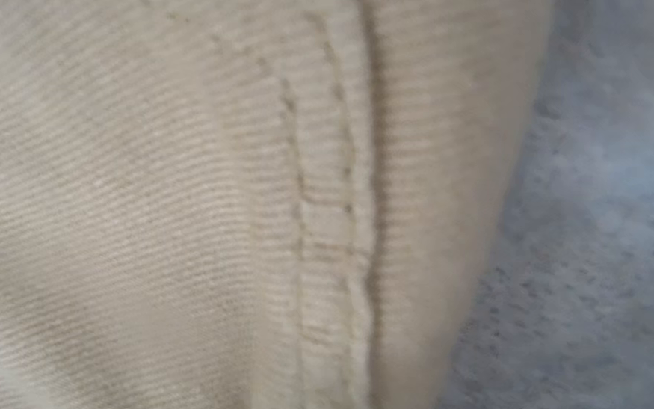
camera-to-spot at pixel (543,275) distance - 83 millimetres
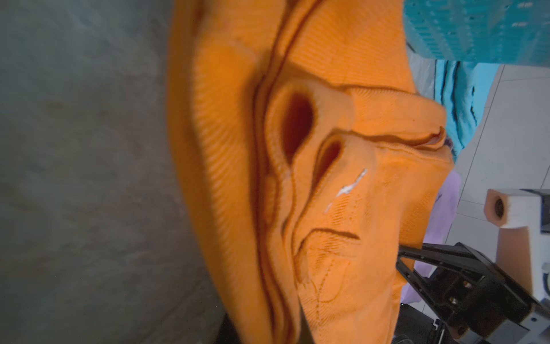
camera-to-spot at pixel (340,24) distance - 70 millimetres
